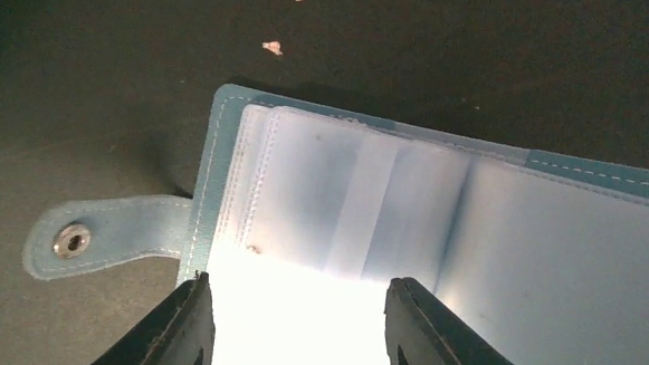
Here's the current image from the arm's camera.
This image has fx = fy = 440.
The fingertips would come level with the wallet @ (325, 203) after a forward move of 3.7 centimetres.
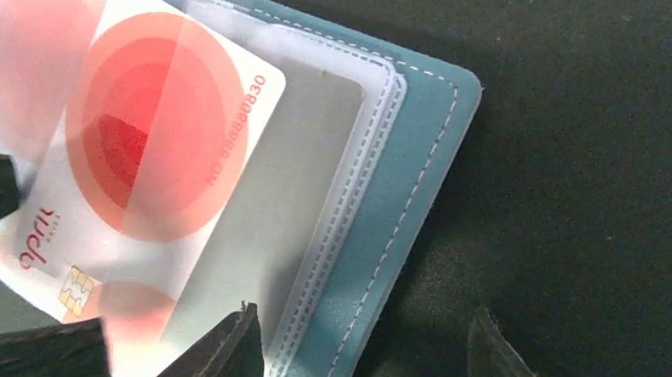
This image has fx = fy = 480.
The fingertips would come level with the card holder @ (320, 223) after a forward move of 1.1 centimetres.
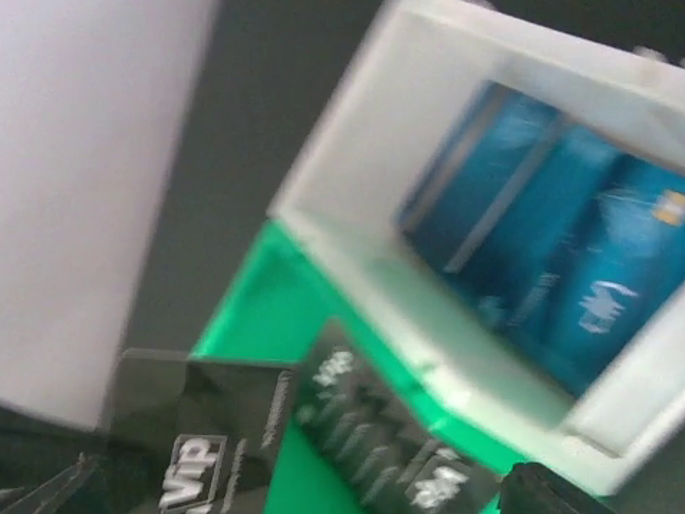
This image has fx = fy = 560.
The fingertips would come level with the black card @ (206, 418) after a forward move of 6.3 centimetres.
